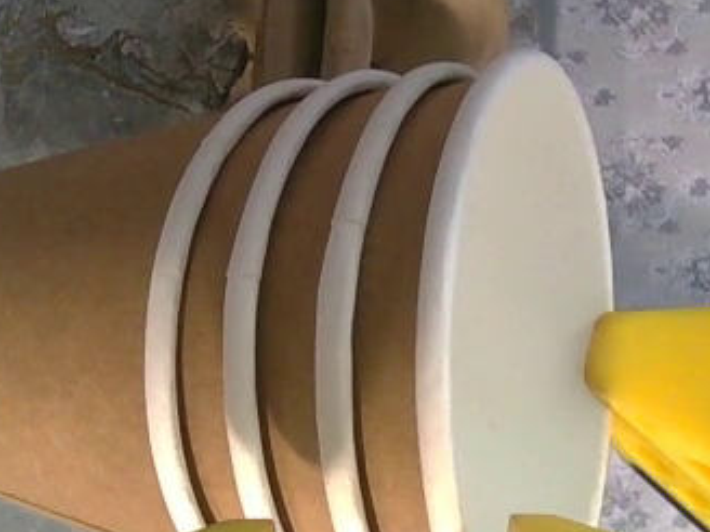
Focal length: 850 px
- Tell me the distance from the viewpoint to the spot at 70,204. Measure in cm.
= 13.7
- Determine the additional camera distance of the spot at 152,102 over the spot at 401,200. Measure in cm.
= 14.4
- Which has the larger distance to the camera, the spot at 66,87 or the spot at 68,379?
= spot at 66,87
- What distance is the spot at 122,200 from the camera at (cm)?
= 12.9
